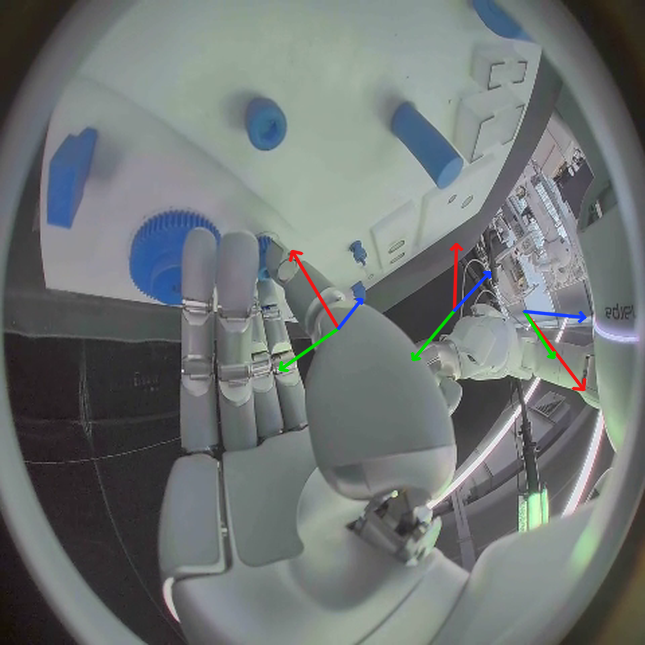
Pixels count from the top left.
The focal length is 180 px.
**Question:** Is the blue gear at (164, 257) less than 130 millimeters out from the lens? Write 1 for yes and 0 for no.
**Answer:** 1

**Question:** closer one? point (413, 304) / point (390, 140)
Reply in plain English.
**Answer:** Point (390, 140) is closest.

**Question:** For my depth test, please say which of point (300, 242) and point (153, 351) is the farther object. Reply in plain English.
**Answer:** Point (153, 351) is farther.

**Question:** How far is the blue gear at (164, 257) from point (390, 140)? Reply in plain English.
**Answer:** It comes to 134 millimeters.

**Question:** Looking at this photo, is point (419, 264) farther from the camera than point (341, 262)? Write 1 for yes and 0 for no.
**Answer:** 1

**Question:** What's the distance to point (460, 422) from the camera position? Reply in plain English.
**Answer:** Roughly 928 millimeters.

